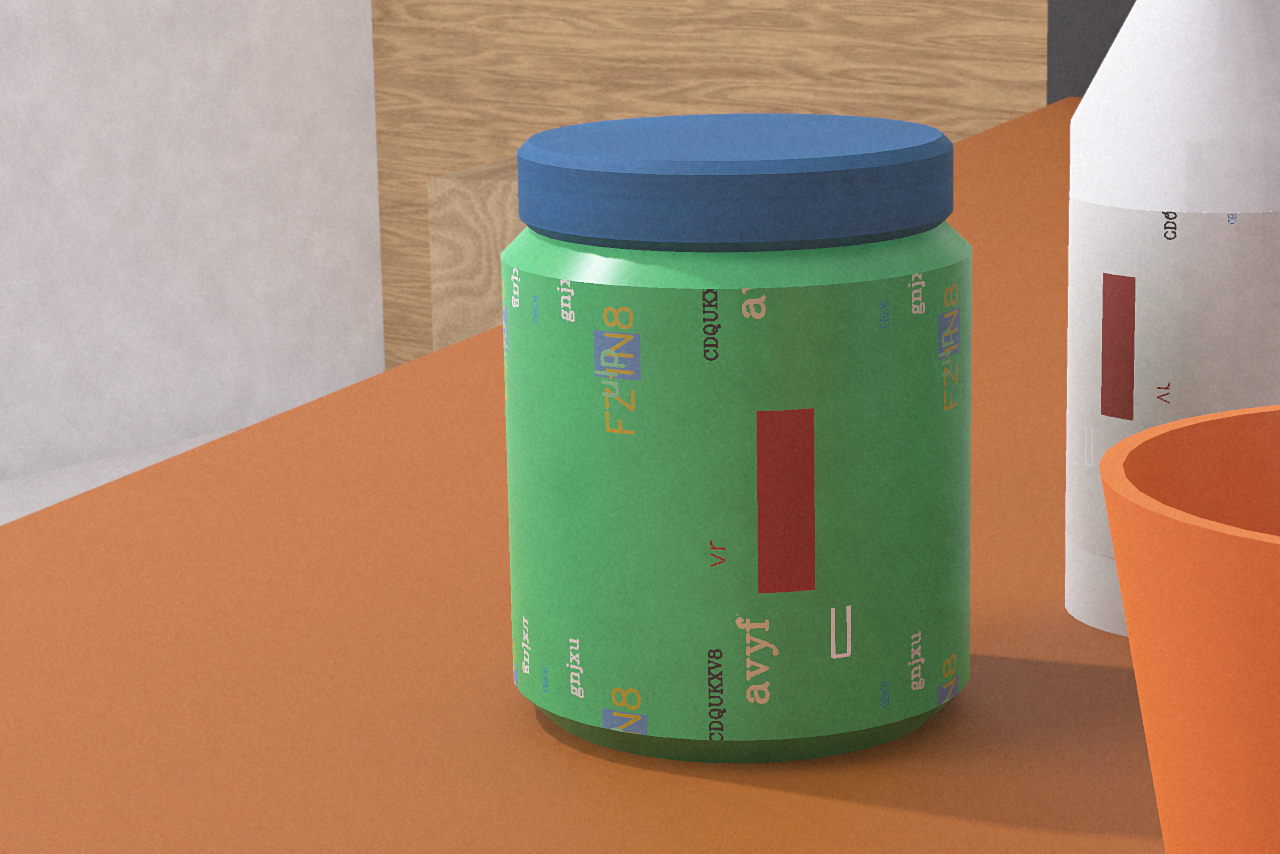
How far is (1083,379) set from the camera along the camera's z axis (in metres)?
0.563

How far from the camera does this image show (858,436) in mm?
480

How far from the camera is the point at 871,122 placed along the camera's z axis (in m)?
0.522

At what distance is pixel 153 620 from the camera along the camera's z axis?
0.587 m

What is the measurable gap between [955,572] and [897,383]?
0.132 ft

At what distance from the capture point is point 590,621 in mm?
492

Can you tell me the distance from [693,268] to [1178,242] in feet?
0.374

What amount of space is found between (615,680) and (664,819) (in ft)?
0.105

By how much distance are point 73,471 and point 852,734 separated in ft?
12.800

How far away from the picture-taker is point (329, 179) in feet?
15.271

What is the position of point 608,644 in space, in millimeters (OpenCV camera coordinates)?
(-5, 36, 490)

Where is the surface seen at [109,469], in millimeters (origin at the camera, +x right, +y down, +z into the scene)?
(-782, 63, 4303)

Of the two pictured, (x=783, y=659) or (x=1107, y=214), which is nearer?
(x=783, y=659)

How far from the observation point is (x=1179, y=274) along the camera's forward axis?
542 millimetres

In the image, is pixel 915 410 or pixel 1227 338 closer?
pixel 915 410

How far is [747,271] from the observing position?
0.472m

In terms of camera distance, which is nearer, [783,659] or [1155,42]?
[783,659]
